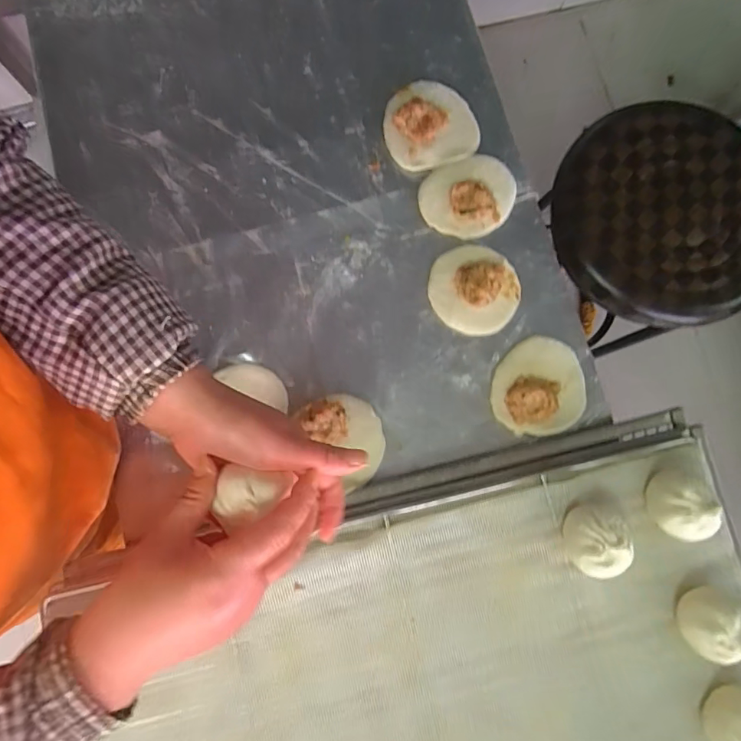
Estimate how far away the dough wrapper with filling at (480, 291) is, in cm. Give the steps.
Edges: (427, 291), (521, 291)
Real size ~ 9.5 cm
Size in the image = 521 - 427 = 94 px
Focal length ~ 480 px
Depth = focal length * real size / size in the image = 480 * 9.5 / 94 = 48.5 cm
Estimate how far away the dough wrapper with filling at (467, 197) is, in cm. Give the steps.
Edges: (417, 197), (516, 197)
Real size ~ 10.3 cm
Size in the image = 516 - 417 = 99 px
Depth = focal length * real size / size in the image = 480 * 10.3 / 99 = 49.9 cm
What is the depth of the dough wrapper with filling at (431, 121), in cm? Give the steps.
Edges: (382, 126), (479, 127)
Real size ~ 10.4 cm
Size in the image = sqrt((479 - 382)**2 + (127 - 126)**2) = 97 px
Depth = focal length * real size / size in the image = 480 * 10.4 / 97 = 51.5 cm
